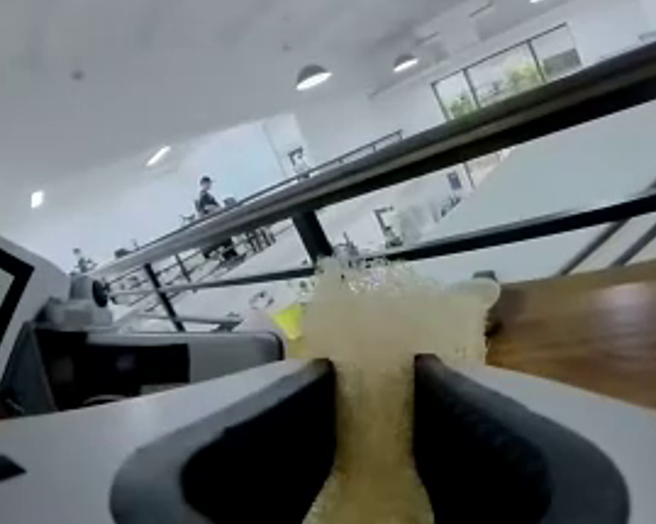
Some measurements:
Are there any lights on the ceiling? Yes, several.
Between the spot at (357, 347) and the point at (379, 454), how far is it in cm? 3.6 cm
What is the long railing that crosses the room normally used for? It is normally used to keep people from falling over an edge and to give them something to hold.
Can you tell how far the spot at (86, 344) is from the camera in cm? 17.4 cm
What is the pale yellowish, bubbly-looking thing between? It is between the two dark fingers of the gripper.
